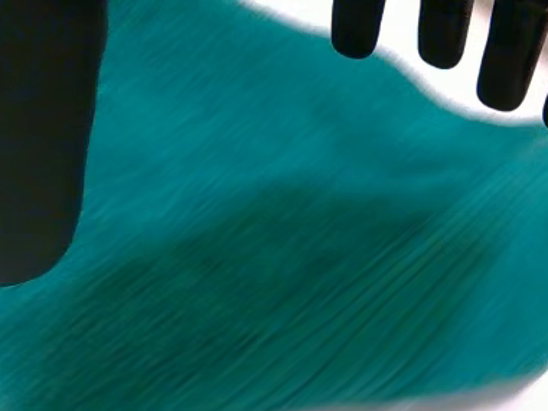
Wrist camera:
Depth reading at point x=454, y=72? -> 17.0 inches.
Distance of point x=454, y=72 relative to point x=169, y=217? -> 12.1 inches.
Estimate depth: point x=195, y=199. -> 8.4 inches.
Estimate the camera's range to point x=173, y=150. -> 9.0 inches.
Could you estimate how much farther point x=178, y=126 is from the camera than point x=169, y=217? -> 1.5 inches.
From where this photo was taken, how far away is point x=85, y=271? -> 7.0 inches.
